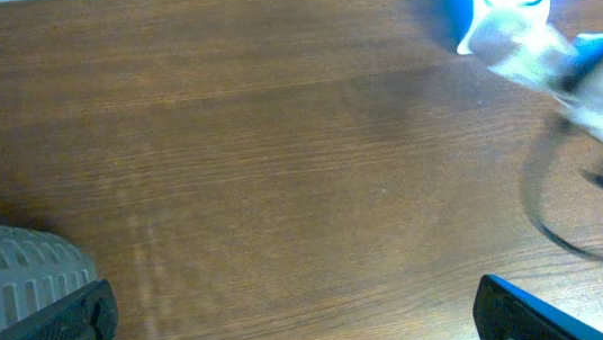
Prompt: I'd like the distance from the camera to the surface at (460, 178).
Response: The estimated depth of the surface at (460, 178) from the camera is 43 cm.

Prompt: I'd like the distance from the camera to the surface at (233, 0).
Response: The estimated depth of the surface at (233, 0) from the camera is 44 cm.

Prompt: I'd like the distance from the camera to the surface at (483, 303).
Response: The estimated depth of the surface at (483, 303) from the camera is 9 cm.

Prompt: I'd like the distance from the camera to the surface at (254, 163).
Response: The estimated depth of the surface at (254, 163) from the camera is 42 cm.

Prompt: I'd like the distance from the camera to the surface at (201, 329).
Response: The estimated depth of the surface at (201, 329) from the camera is 38 cm.

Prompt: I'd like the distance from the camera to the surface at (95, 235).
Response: The estimated depth of the surface at (95, 235) from the camera is 39 cm.

